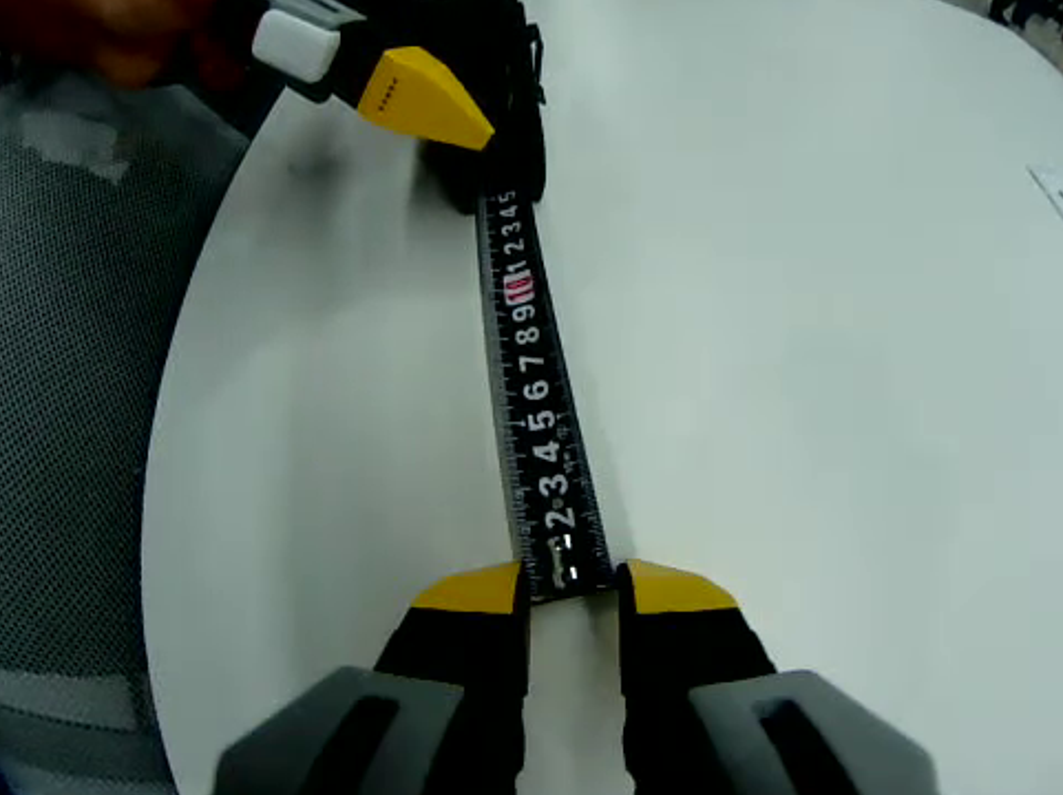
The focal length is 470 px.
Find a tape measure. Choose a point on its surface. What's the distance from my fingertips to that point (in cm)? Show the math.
Where the fingertips would meet: at (592, 559), depth ≈ 12.5 cm
Tape measure: at (553, 506), depth ≈ 12.4 cm
Ahead = object depth − fingertip depth = 12.4 − 12.5 = -0.1 cm
Right of the fingertips ≈ -1.1 cm
Down from the fingertips ≈ -1.8 cm
Distance = √(ahead² + right² + down²) = √((-0.1)² + (-1.1)² + (-1.8)²) = 2.1 cm
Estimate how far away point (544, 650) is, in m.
0.116
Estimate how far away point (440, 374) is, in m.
0.162
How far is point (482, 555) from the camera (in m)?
0.131
